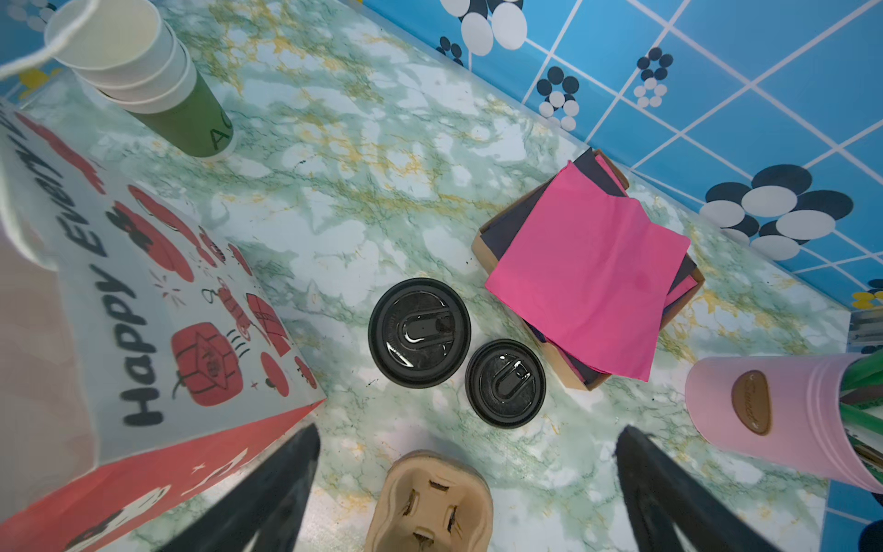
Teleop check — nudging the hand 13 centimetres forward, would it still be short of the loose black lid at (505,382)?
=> yes
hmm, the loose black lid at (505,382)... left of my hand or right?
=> right
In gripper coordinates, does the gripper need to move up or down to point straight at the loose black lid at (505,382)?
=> down
